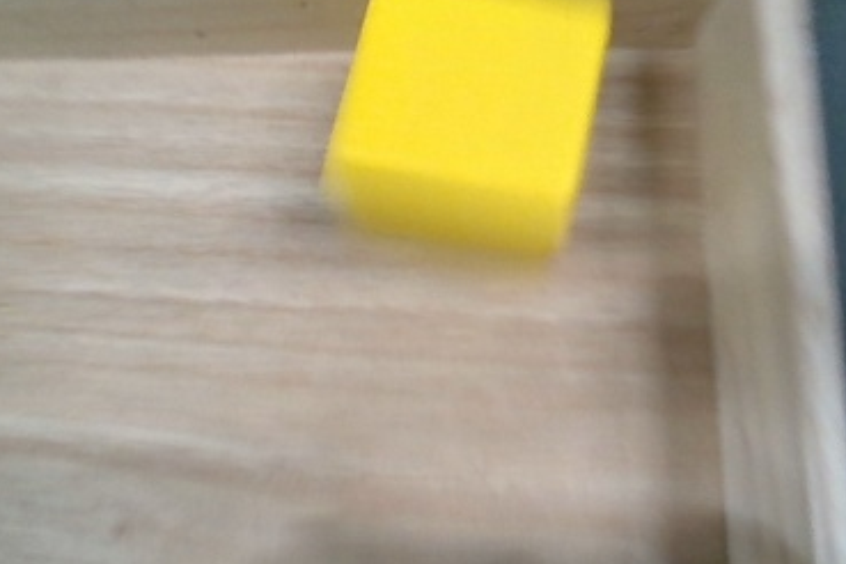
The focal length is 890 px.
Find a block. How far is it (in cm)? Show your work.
Pixel: (461, 136)
Edge pixels: (350, 79), (591, 125)
Size in the image = √((591 − 350)² + (125 − 79)²) = 245 px
Real size ≈ 5.0 cm
Depth = focal length × real size / size in the image = 890 × 5.0 / 245 = 18.2 cm
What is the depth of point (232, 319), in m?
0.213
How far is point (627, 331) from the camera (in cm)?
20.9
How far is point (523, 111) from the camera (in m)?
0.182
